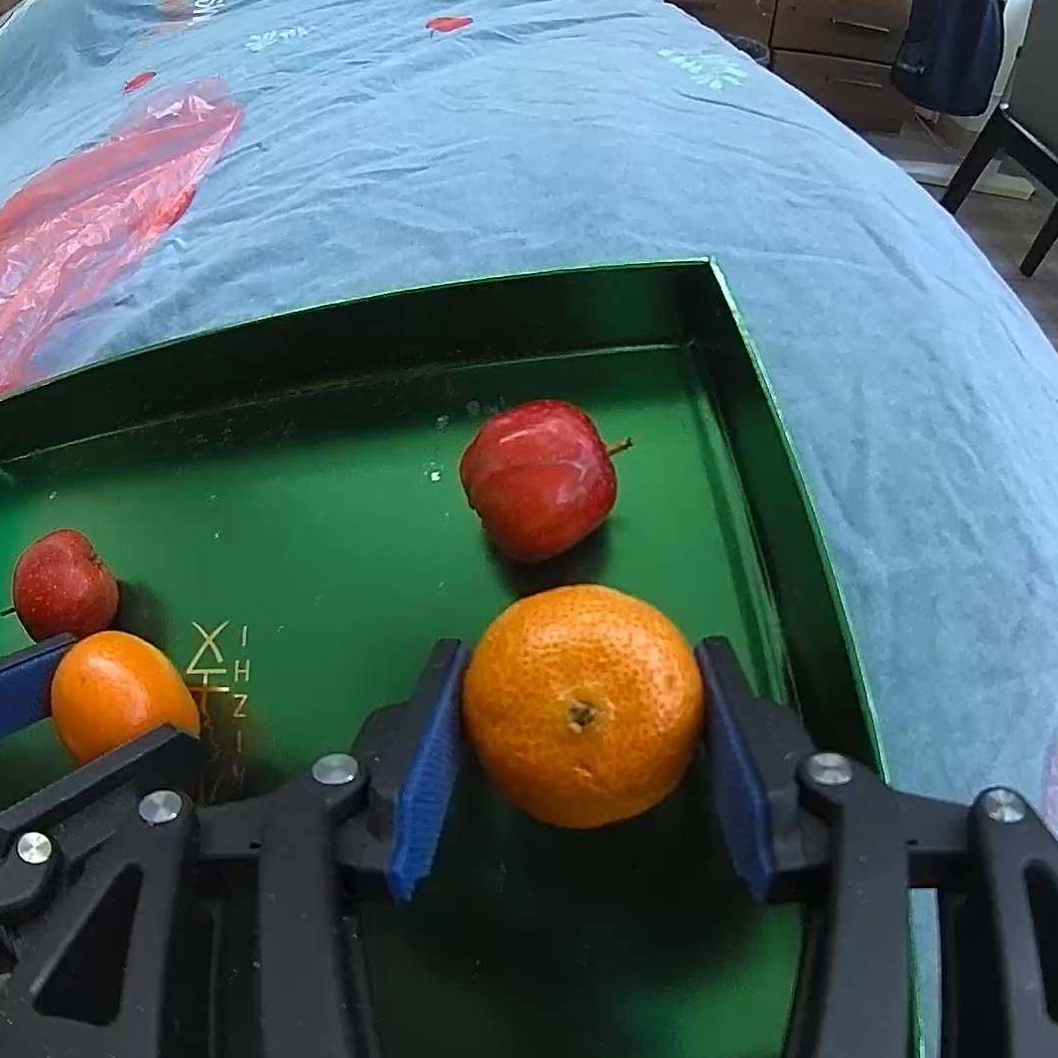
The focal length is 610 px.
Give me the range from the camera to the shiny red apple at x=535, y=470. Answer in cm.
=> 12.6 cm
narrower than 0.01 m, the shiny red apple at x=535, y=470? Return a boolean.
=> false
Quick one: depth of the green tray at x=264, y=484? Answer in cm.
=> 16.0 cm
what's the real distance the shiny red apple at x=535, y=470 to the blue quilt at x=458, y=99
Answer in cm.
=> 27.3 cm
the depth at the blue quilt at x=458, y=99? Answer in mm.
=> 284 mm
